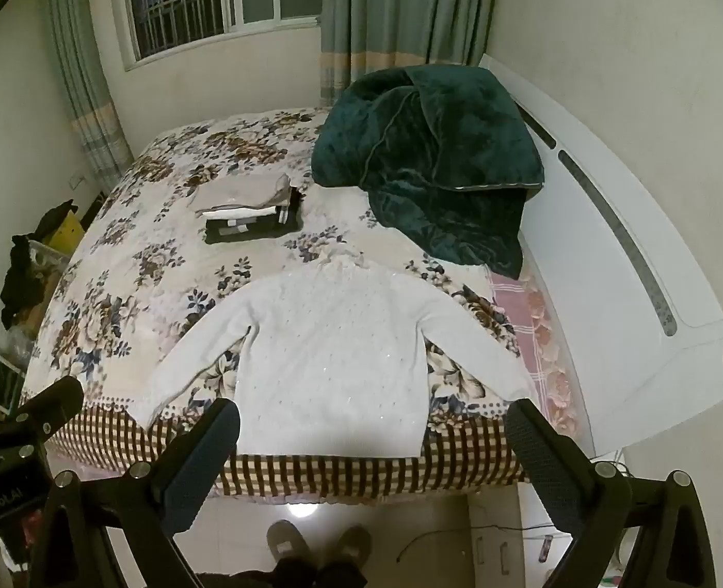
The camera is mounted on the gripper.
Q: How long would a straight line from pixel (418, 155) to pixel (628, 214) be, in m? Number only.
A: 0.741
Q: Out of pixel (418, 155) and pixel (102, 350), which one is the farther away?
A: pixel (418, 155)
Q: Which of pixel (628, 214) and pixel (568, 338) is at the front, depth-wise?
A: pixel (628, 214)
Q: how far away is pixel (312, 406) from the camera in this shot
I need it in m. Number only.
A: 0.692
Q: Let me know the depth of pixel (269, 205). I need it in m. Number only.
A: 0.909
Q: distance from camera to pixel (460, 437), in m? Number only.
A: 0.656
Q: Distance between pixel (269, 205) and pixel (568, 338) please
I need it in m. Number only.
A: 1.007
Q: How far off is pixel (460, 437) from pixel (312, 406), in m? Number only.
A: 0.351
